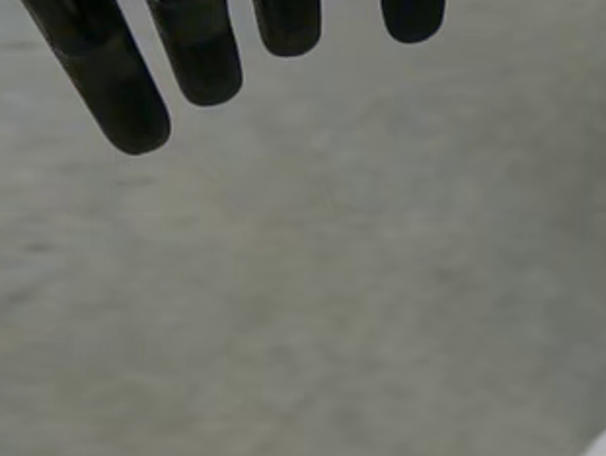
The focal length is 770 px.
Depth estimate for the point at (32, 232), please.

About 80.4cm.

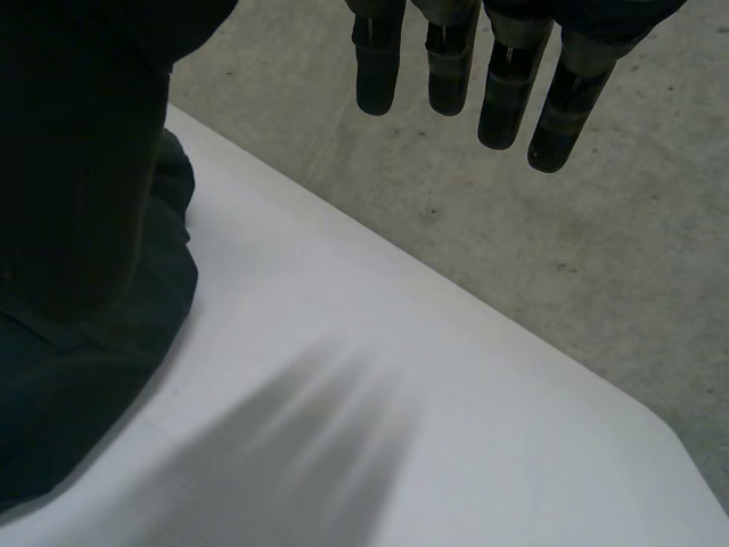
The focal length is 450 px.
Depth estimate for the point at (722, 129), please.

About 55.1cm.

